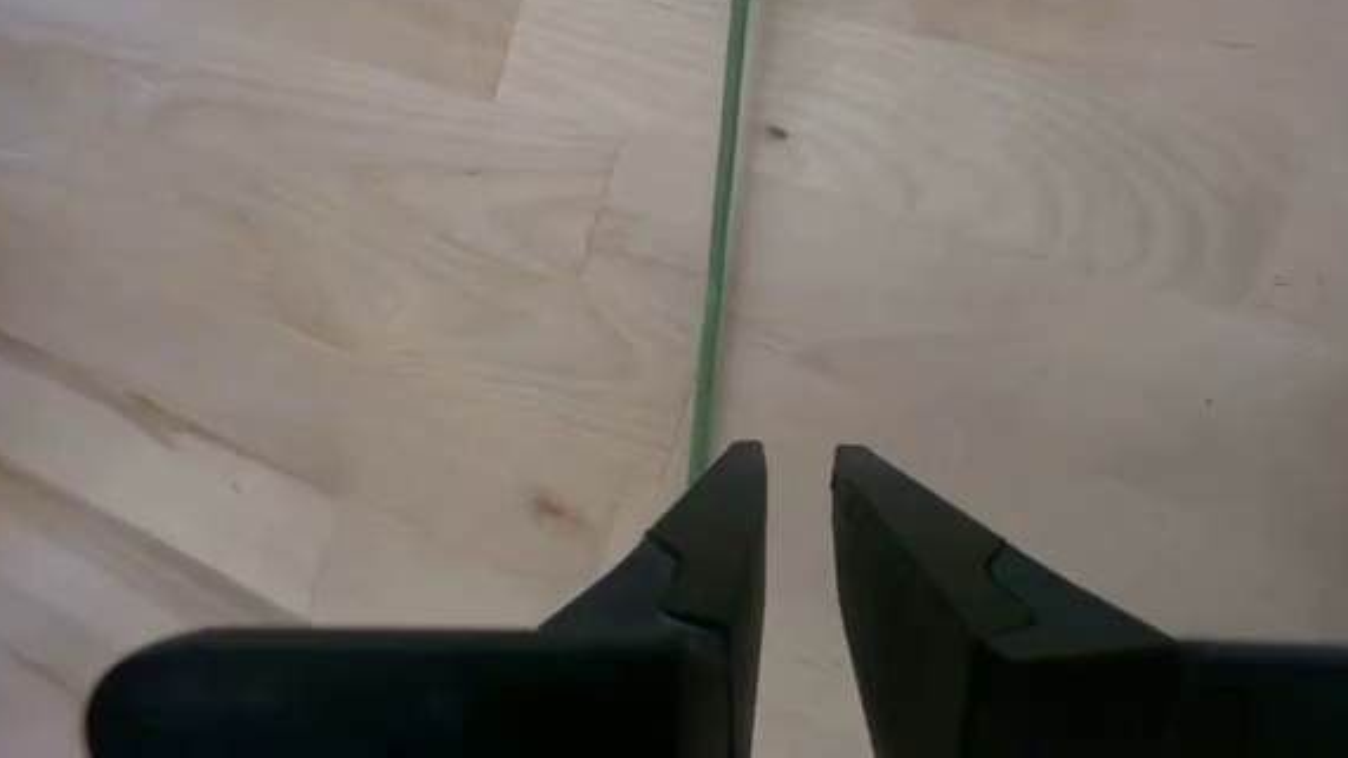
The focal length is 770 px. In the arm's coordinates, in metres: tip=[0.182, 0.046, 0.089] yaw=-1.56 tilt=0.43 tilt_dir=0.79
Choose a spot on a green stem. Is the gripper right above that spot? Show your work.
Green stem: at (704, 414)
Spot straight below the gripper: (886, 387)
Gap right in the image ≈ -0.051 m
Gap up in the image ≈ -0.009 m
Image right, in the arm's axes = (cos(yaw), sin(yaw)) = (cos(-1.56), sin(-1.56)) = (0.011, -1.000)
Image up, in the arm's axes = (-sin(yaw), cos(yaw)) = (1.000, 0.011)
Move = gap right × image right + gap up × image up = -0.051 × (0.011, -1.000) + (-0.009) × (1.000, 0.011) = (-0.010, 0.051) m
New position = tip + move = (0.182, 0.046) + (-0.010, 0.051) = (0.172, 0.097) m
Distance to move = √((-0.010)² + 0.051²) = 0.052 m
Lined up (within 0.02 m)? 0.052 ≥ 0.02, so no
